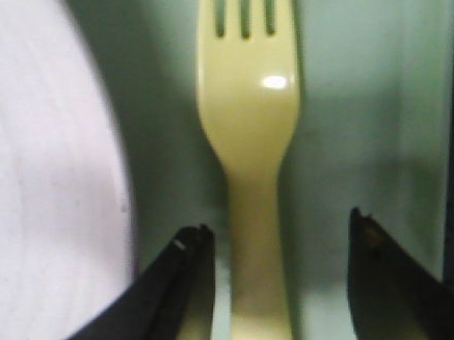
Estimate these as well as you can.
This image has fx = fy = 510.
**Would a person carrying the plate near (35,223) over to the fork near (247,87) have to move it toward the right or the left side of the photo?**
right

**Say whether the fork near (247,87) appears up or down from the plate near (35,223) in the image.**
up

